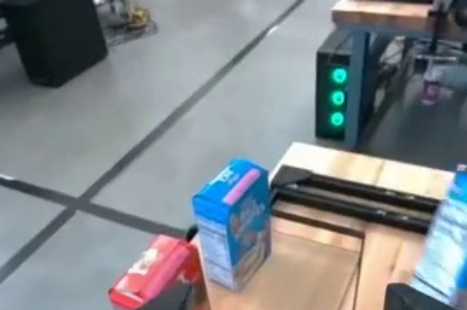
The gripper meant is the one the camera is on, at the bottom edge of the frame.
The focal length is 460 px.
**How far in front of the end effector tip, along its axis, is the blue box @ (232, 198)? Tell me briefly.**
Around 12.4 inches forward.

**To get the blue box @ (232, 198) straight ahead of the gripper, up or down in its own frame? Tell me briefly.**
Shift down.

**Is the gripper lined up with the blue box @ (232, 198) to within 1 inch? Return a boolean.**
false

